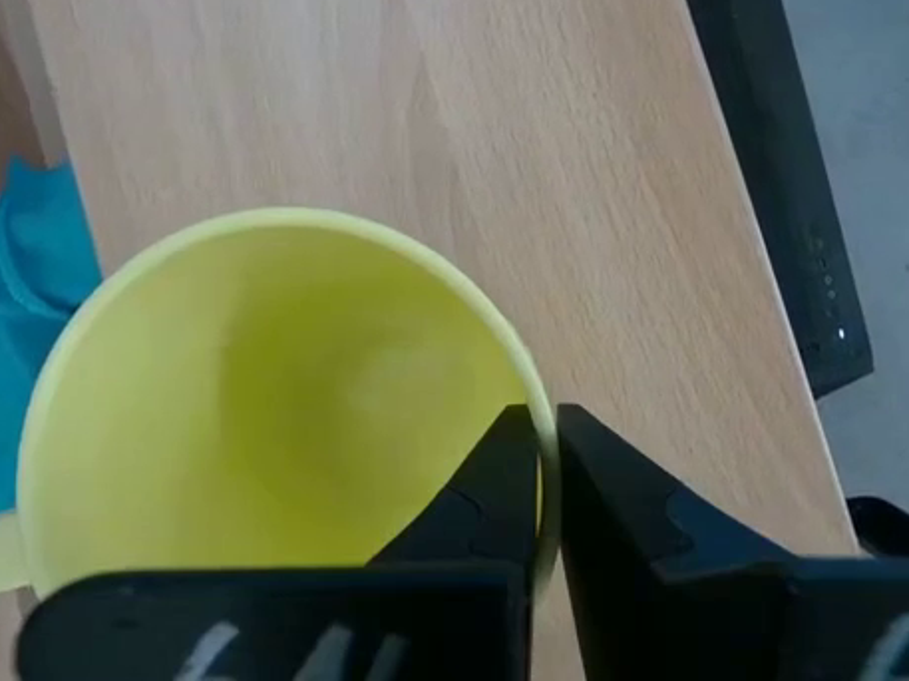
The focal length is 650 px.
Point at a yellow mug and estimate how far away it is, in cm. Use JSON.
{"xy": [287, 369], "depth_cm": 13.5}
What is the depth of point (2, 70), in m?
0.37
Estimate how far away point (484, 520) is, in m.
0.07
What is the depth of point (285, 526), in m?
0.14
